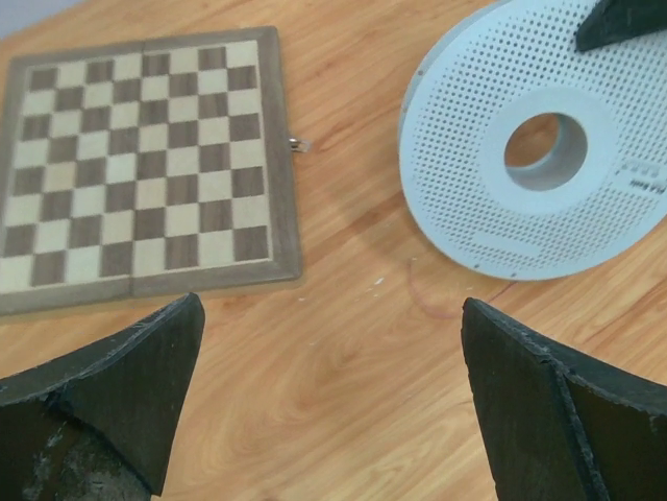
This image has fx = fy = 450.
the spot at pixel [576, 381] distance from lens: 8cm
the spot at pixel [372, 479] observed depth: 34cm
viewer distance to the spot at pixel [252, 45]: 47cm
